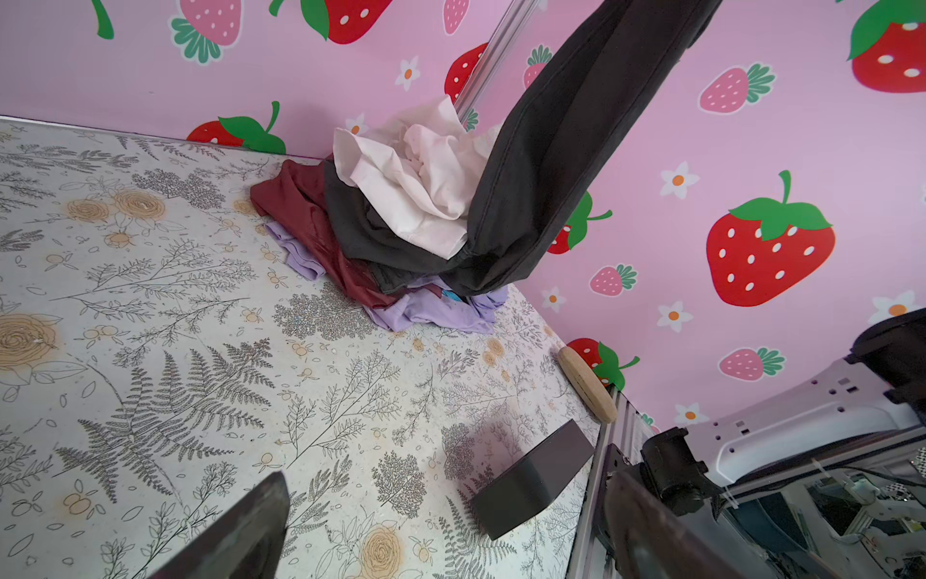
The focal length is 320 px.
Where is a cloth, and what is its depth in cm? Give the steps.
Location: (287, 198)
Edges: (280, 171), (352, 298)
Size in pixels = √((352 − 280)² + (298 − 171)²) = 146 px
Real size ≈ 19.1 cm
Distance from the camera = focal length × real size ÷ size in pixels = 320 × 19.1 ÷ 146 = 41.9 cm
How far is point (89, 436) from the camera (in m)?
0.22
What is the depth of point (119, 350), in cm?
26.1
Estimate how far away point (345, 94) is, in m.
0.56
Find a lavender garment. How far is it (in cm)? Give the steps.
Location: (300, 260)
Edges: (264, 226), (318, 276)
Size in pixels = √((318 − 264)² + (276 − 226)²) = 74 px
Real size ≈ 9.5 cm
Distance from the camera = focal length × real size ÷ size in pixels = 320 × 9.5 ÷ 74 = 41.1 cm
